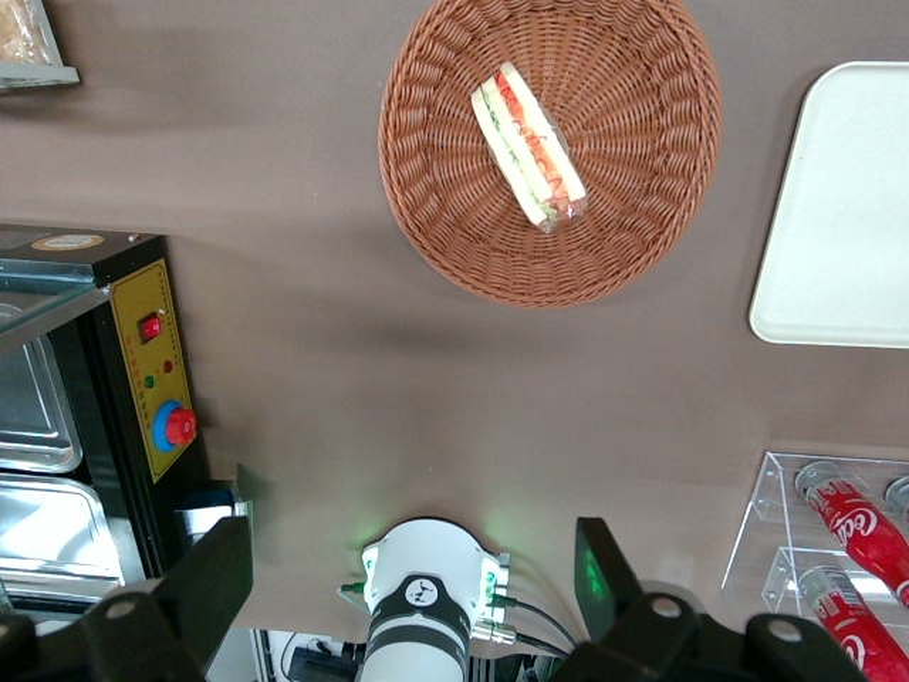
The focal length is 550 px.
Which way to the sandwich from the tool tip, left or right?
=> With the gripper as reference, the sandwich sits to the right.
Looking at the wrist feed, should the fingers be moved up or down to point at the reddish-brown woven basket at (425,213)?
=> To aim directly at the reddish-brown woven basket, the end effector must shift, in its own camera frame, up.
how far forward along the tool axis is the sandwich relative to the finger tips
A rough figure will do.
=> The remaining forward travel before the fingers are even with the sandwich is 12 inches.
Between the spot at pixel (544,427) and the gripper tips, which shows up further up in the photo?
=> In the photo, the spot at pixel (544,427) appears further up.
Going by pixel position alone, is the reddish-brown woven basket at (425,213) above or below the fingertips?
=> The reddish-brown woven basket at (425,213) appears above the fingertips in the image.
